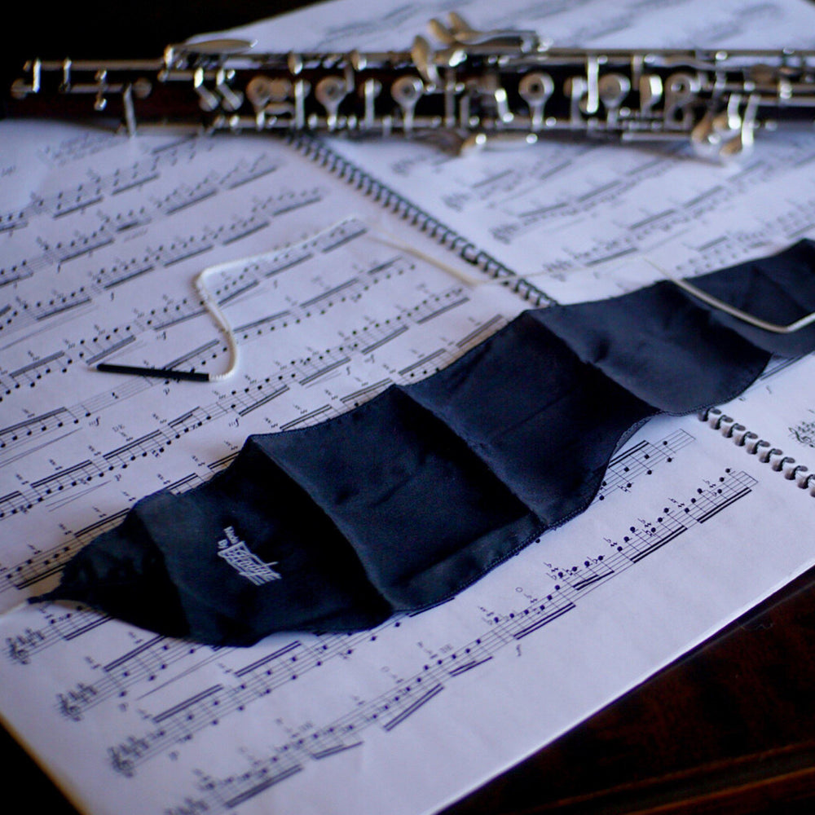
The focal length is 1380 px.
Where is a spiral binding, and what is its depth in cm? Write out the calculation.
Position in the image: (417, 217)
Opposite edges: (290, 136), (554, 305)
Apparent span = sqrt((554 - 290)**2 + (305 - 136)**2) = 313 px
True span ~ 11.5 cm
Depth = focal length * true span / apparent span = 1380 * 11.5 / 313 = 50.7 cm
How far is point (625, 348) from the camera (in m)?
0.443
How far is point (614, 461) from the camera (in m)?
0.415
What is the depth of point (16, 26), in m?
0.595
